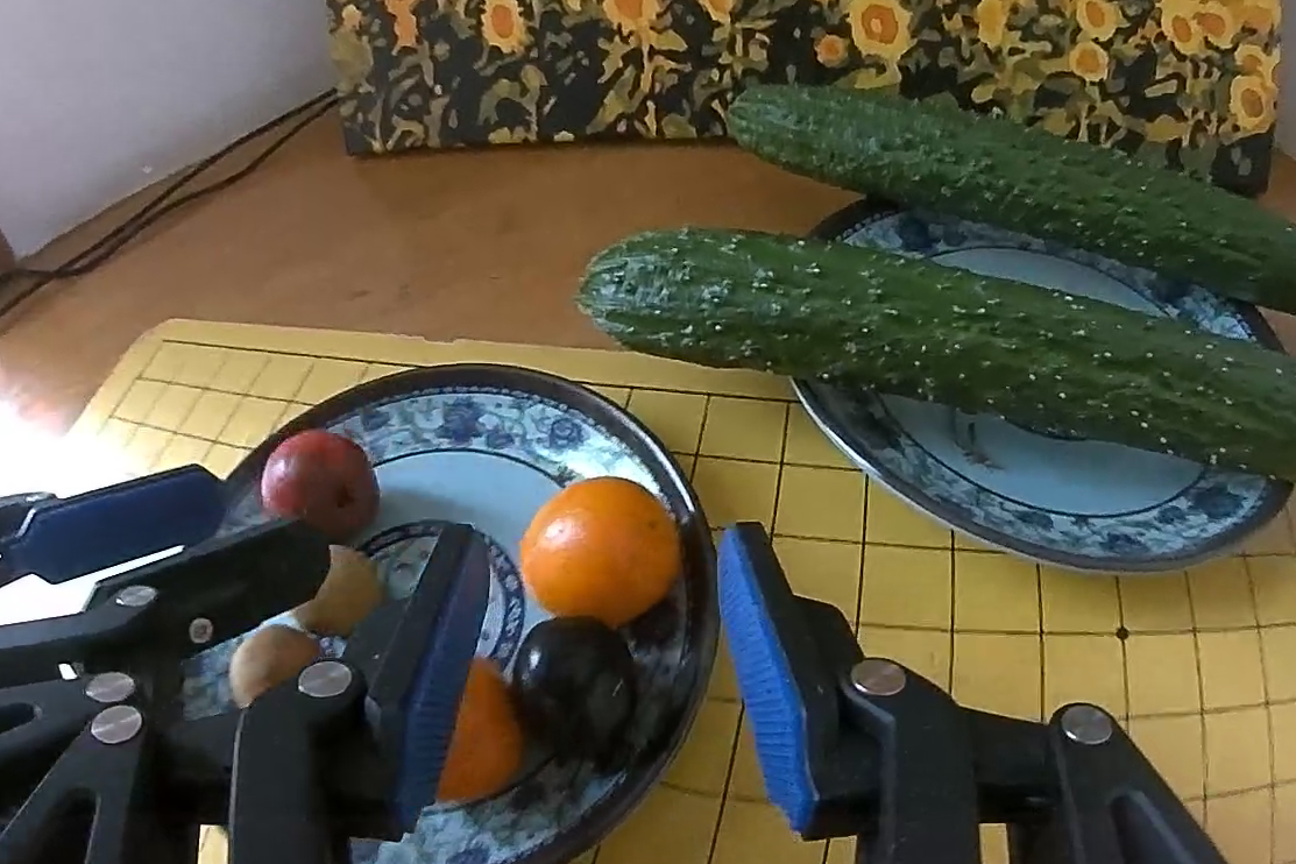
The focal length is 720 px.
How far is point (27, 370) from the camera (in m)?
0.291
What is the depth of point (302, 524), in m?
0.136
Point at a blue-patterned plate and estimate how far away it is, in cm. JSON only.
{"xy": [1074, 503], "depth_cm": 14.9}
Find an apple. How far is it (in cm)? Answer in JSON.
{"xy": [317, 477], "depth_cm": 16.6}
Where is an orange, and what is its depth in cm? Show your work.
Position in the image: (602, 551)
Endpoints: (537, 601), (662, 504)
Span in pixels = √((662 − 537)² + (601 − 504)²) = 158 px
Actual span ≈ 3.3 cm
Distance from the camera = focal length × actual span ÷ span in pixels = 720 × 3.3 ÷ 158 = 15.0 cm
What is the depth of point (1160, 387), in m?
0.121
